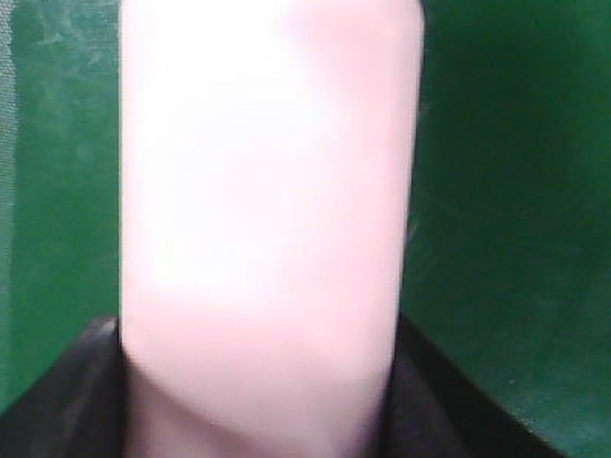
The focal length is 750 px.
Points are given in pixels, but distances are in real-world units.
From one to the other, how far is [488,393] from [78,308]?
0.432 feet

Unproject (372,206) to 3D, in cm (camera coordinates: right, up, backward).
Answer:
(0.9, 0.3, -10.5)

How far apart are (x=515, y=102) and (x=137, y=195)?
5.18 inches

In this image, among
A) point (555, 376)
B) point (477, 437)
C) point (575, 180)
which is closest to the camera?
point (477, 437)

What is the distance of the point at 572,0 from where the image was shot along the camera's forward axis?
196 millimetres

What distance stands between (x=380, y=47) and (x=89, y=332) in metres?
0.059

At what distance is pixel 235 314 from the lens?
4.08 inches

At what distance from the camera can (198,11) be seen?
0.097 metres

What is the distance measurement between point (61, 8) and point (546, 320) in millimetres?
167

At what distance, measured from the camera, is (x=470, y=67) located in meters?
0.204

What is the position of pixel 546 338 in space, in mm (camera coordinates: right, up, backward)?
(69, -31, -228)

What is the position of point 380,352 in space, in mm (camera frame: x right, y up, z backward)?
(11, -18, -111)

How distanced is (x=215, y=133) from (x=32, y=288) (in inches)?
6.67

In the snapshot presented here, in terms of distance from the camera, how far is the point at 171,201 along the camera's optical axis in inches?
4.04

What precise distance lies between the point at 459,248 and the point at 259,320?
0.423 feet

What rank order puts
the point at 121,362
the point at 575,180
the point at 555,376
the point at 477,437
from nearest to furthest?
the point at 477,437 < the point at 121,362 < the point at 575,180 < the point at 555,376

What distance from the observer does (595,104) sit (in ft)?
0.668

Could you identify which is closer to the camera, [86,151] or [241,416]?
[241,416]

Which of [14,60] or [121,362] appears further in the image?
[14,60]

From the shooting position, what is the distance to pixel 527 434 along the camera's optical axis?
0.090 m

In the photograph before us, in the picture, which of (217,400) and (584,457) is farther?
(584,457)

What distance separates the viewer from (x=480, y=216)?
0.715 feet

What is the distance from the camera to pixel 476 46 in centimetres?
20.2
